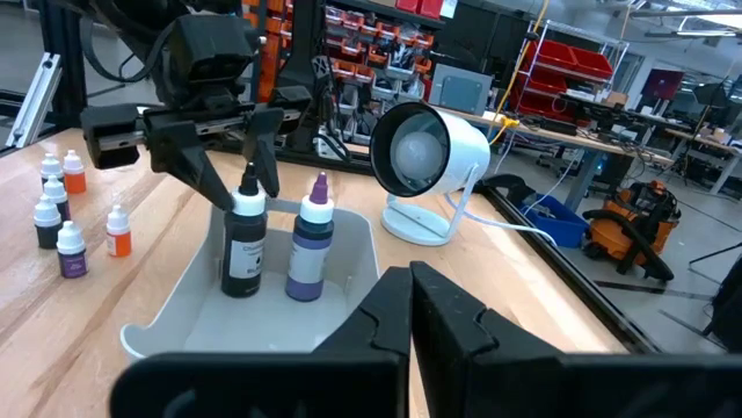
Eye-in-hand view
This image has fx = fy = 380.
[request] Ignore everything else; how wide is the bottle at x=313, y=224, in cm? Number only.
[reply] 3.1
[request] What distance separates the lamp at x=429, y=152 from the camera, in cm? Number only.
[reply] 45.4
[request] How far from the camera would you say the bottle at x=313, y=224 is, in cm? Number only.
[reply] 31.1
